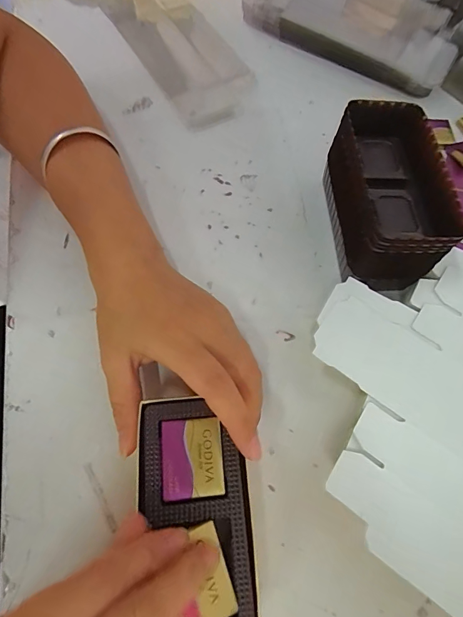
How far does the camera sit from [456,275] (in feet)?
0.84

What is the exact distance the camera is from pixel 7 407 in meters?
0.23

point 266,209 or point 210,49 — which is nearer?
point 266,209

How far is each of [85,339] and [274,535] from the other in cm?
16.8

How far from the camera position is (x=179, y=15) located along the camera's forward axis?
401mm

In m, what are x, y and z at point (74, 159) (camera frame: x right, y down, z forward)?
(-0.105, -0.100, 0.255)

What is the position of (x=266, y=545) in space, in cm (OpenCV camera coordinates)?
(2.0, 13.3, 21.2)

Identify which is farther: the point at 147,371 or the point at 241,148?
the point at 241,148

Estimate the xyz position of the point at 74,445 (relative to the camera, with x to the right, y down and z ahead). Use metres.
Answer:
(-0.094, 0.082, 0.227)

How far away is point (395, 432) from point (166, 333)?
0.14 meters

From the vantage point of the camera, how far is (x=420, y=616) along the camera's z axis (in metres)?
0.20

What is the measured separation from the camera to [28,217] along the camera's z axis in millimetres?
287

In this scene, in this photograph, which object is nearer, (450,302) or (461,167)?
(450,302)

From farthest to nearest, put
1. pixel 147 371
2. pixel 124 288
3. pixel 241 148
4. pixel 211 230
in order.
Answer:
pixel 241 148 > pixel 211 230 > pixel 147 371 > pixel 124 288

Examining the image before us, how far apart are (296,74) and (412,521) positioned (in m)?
0.39

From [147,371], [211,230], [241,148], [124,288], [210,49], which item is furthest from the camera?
[210,49]

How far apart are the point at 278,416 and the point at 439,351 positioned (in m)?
0.11

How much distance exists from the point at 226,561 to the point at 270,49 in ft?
1.43

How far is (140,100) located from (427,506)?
1.238 ft

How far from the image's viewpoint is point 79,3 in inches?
15.32

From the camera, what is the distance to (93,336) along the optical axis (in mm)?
256

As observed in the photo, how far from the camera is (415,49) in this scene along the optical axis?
348mm

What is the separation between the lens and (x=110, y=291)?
230 millimetres
